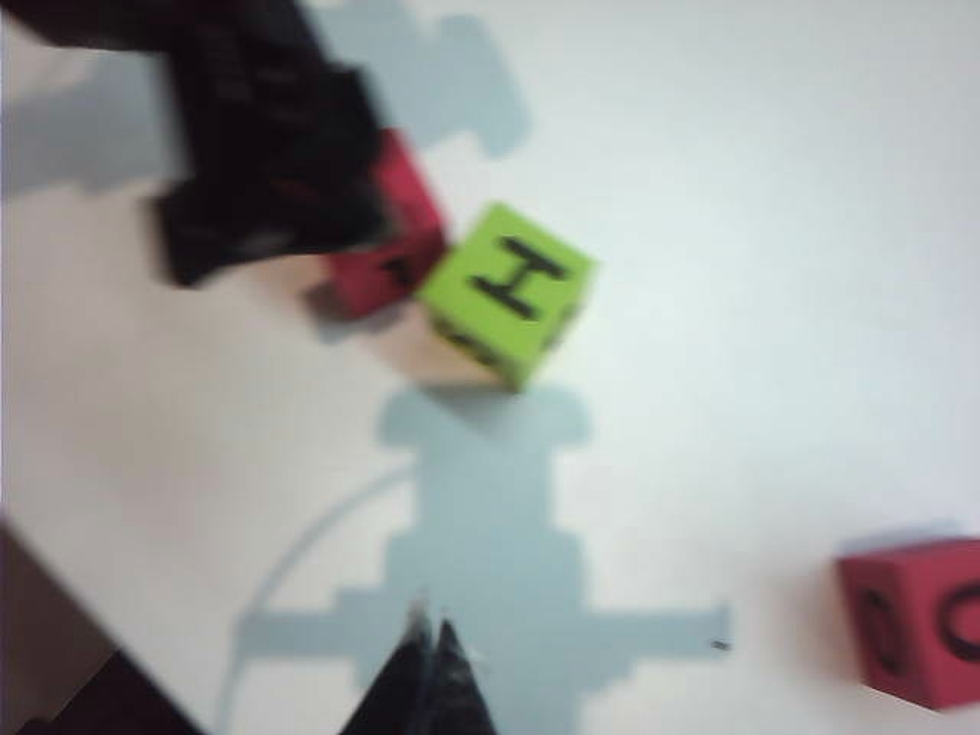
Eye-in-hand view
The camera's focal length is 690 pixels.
If the arm on the image's left takes whichever of the two is further left, which does it take, the green block seen at [501, 297] or the red block seen at [913, 597]?
the green block
Which side of the photo is the red block seen at [913, 597] on, right or left?
right
